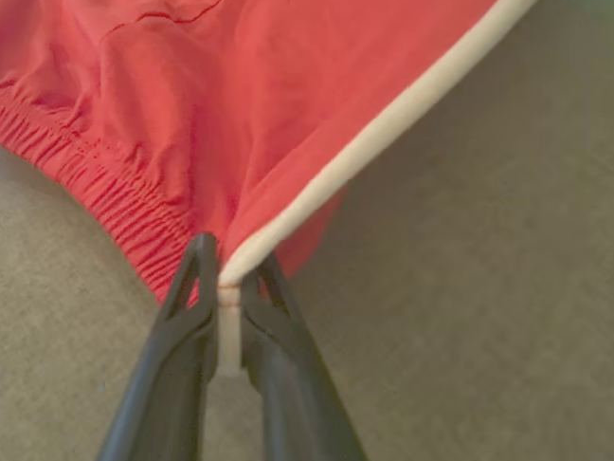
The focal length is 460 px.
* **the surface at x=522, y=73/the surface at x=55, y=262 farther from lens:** The surface at x=522, y=73
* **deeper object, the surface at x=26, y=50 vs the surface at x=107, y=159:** The surface at x=26, y=50
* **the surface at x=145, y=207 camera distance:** 5.5 inches
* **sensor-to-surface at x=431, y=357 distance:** 5.9 inches
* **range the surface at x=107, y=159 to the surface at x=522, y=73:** 7.4 inches
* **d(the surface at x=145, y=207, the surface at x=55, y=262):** 1.9 inches
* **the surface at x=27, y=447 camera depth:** 4.8 inches
